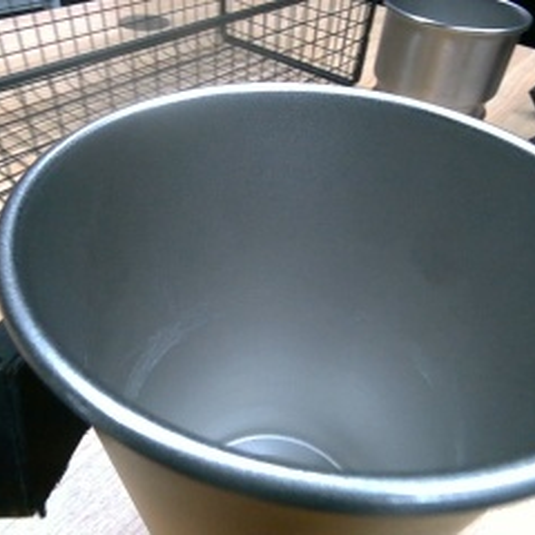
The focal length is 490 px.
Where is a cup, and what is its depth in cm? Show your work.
Location: (451, 39)
Endpoints: (383, 29), (508, 64)
Apparent size = √((508 - 383)² + (64 - 29)²) = 130 px
Physical size ≈ 6.8 cm
Depth = focal length × physical size / apparent size = 490 × 6.8 / 130 = 25.6 cm
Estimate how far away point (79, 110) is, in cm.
32.2
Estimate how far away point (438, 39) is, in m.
0.239
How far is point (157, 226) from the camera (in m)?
0.087
